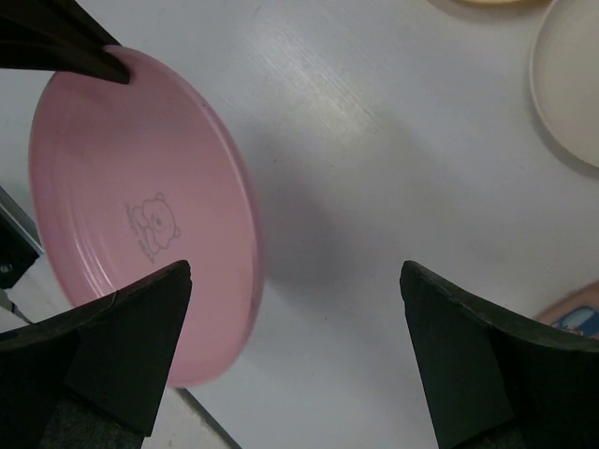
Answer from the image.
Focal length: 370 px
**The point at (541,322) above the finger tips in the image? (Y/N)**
N

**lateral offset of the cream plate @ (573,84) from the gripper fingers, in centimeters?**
right 25.1

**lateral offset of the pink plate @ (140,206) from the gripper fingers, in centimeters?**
left 10.3

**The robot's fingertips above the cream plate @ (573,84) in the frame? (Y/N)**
N

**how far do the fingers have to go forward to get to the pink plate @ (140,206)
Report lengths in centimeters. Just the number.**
7.8

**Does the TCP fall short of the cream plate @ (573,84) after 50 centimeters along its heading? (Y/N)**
N

